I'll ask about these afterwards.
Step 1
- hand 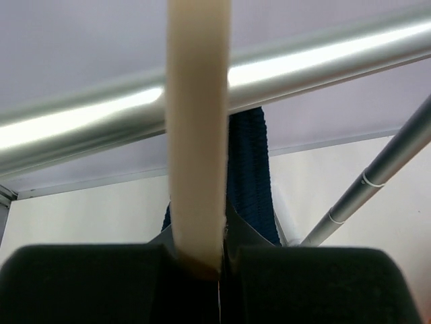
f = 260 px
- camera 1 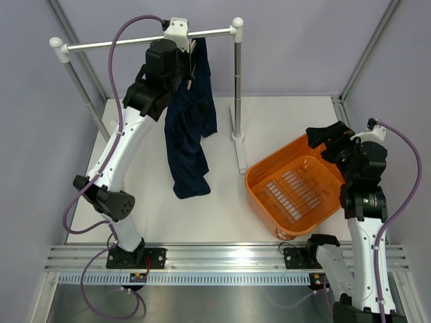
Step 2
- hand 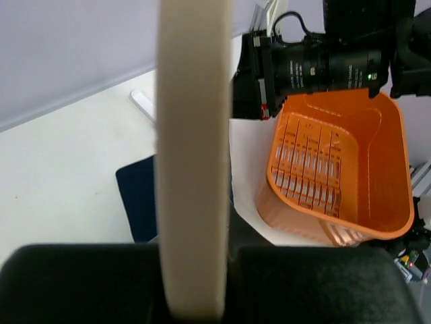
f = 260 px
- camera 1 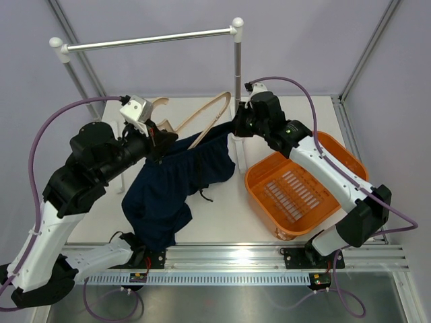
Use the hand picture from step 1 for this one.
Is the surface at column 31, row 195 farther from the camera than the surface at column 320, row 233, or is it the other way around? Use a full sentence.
Comparing how far the surface at column 31, row 195 and the surface at column 320, row 233 are from the camera, the farther is the surface at column 31, row 195.

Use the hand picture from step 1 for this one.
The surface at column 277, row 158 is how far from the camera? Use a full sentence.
The z-distance from the camera to the surface at column 277, row 158 is 26.4 inches.

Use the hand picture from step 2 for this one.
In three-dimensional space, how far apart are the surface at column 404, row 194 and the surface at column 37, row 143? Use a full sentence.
The distance from the surface at column 404, row 194 to the surface at column 37, row 143 is 31.4 inches.

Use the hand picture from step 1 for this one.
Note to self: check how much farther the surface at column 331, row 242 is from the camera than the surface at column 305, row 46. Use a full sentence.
The surface at column 331, row 242 sits deeper in the scene than the surface at column 305, row 46, by 18.2 inches.

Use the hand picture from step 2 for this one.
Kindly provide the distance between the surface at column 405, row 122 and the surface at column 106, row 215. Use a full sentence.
Between the surface at column 405, row 122 and the surface at column 106, row 215, the distance is 32.9 inches.

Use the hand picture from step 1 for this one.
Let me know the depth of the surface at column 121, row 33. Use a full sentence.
The estimated depth of the surface at column 121, row 33 from the camera is 14.3 inches.

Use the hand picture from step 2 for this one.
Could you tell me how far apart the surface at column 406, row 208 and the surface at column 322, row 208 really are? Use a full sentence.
The Euclidean distance from the surface at column 406, row 208 to the surface at column 322, row 208 measures 6.6 inches.

